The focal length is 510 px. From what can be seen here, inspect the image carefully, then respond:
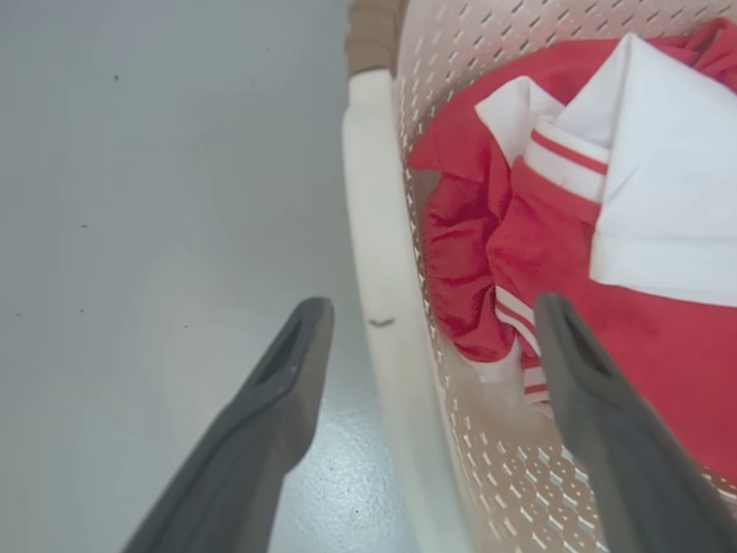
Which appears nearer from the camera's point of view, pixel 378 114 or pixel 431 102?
pixel 378 114

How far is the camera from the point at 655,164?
14.8 cm

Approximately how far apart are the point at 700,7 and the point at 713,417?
6.72 inches

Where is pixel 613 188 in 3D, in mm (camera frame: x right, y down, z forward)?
(78, -28, 153)

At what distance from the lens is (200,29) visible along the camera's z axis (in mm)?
244

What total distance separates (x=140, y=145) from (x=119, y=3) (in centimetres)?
6.7

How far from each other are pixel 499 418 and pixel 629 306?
9.9 cm

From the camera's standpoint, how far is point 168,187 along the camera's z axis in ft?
0.832

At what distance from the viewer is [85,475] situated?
0.270 metres

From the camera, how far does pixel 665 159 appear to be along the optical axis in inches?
5.79

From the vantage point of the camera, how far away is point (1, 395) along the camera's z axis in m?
0.266

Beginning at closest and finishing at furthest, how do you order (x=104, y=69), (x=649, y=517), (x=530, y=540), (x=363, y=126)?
1. (x=649, y=517)
2. (x=363, y=126)
3. (x=530, y=540)
4. (x=104, y=69)

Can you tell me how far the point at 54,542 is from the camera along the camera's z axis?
0.895 feet

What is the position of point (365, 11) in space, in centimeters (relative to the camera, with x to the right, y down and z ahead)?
(-0.1, -5.8, 10.8)

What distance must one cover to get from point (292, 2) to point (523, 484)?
242 millimetres

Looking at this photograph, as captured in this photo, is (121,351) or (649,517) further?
(121,351)

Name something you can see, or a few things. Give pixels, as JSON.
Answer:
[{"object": "white loop handle", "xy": [374, 217]}]

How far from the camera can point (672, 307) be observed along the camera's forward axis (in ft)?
0.521
